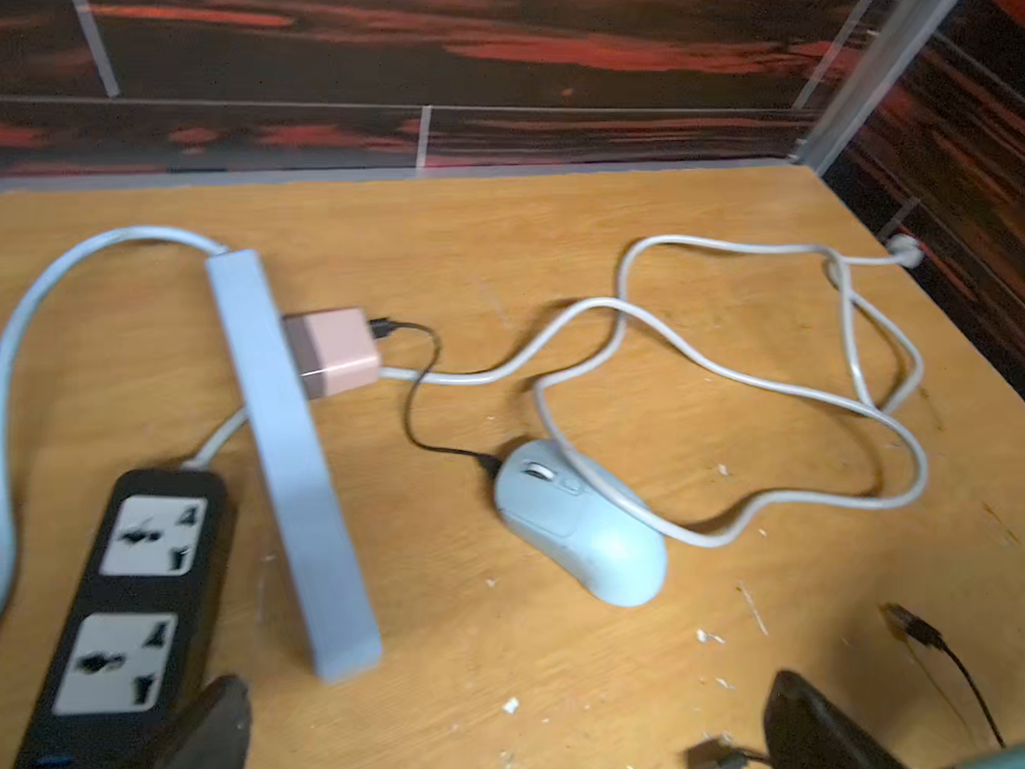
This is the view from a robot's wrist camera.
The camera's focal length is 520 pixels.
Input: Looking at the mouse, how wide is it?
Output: 0.042 meters
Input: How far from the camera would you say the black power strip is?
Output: 0.212 meters
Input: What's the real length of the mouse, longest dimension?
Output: 0.107 meters
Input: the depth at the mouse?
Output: 0.278 meters
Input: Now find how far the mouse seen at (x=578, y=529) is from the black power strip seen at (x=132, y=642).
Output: 0.204 meters
